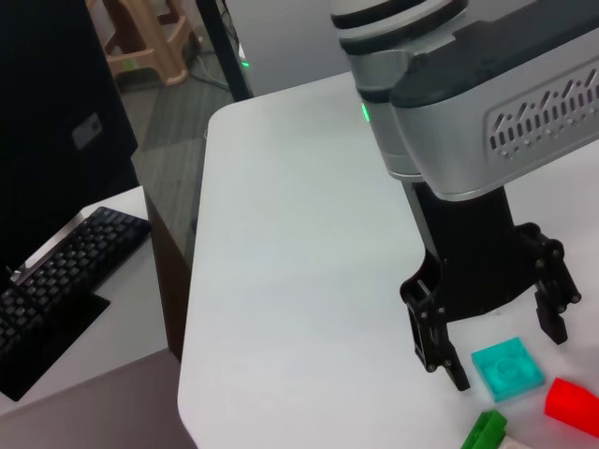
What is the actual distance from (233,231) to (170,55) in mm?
1890

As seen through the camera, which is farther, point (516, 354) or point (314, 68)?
point (314, 68)

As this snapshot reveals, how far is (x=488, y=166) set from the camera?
221 mm

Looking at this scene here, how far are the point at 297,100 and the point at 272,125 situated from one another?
4.8cm

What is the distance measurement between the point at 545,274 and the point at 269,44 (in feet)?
1.67

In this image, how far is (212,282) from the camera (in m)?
0.47

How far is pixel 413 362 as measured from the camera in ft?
1.22

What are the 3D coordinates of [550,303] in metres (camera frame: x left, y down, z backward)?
(-0.137, 0.042, -0.320)

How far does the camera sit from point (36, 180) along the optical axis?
0.70m

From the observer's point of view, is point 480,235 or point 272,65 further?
point 272,65

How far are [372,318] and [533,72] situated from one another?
0.24 metres

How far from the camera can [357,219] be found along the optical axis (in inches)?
18.79

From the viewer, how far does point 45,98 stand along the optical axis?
666 millimetres

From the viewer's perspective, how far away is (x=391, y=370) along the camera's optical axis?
37.3 cm

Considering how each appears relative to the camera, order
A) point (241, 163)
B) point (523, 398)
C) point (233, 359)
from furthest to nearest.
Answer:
point (241, 163)
point (233, 359)
point (523, 398)

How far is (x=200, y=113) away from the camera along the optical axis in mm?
2101

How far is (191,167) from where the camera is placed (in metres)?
1.88

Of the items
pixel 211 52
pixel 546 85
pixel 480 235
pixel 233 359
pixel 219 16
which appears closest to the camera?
pixel 546 85

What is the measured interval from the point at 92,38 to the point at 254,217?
1.177 ft

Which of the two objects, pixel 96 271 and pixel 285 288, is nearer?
pixel 285 288

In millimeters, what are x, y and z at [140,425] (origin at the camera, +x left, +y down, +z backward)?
(229, 275, -799)

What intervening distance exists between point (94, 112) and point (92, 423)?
1.343 feet

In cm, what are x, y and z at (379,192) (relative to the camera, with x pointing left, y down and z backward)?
(-6.5, -3.1, -49.3)
